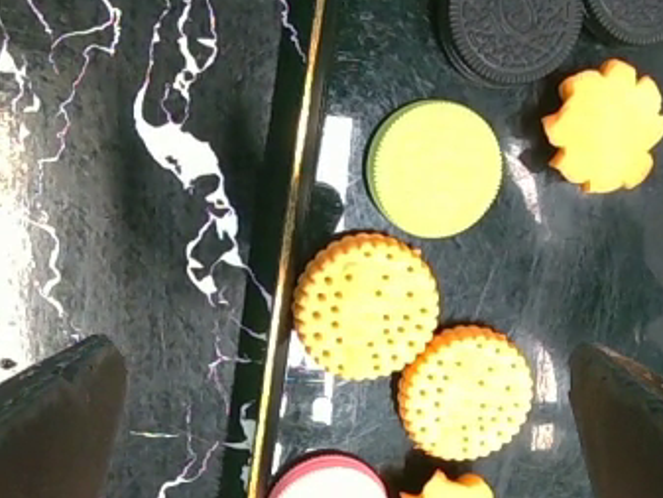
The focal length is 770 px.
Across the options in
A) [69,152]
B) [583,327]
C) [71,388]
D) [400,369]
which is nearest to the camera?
[71,388]

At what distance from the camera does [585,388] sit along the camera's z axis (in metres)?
0.137

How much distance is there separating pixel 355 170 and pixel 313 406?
0.082 m

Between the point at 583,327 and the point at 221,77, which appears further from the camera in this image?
the point at 583,327

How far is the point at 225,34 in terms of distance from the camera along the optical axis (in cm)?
23.7

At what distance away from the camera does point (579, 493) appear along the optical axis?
0.295 meters

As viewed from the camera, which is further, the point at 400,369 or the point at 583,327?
the point at 583,327

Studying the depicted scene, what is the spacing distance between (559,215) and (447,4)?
8.5 cm

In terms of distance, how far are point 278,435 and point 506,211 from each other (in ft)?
0.360

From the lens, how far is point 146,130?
0.779ft

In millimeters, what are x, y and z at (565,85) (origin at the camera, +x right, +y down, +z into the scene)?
(77, -53, 248)

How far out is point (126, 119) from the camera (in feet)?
0.774

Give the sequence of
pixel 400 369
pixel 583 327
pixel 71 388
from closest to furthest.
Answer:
pixel 71 388 → pixel 400 369 → pixel 583 327

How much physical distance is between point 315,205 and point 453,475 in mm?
114

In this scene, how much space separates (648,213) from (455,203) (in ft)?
0.264

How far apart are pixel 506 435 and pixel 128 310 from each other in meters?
0.137

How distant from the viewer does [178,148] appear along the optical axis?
9.47 inches

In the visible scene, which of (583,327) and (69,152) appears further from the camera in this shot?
(583,327)

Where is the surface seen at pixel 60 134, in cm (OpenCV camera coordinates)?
(-8.1, -3.4, 23.3)

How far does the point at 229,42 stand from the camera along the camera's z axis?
23.7 centimetres

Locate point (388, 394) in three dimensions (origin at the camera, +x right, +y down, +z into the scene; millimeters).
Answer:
(20, 51, 268)

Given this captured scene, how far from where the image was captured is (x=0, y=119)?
22.9cm

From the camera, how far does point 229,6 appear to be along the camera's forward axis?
0.235 m
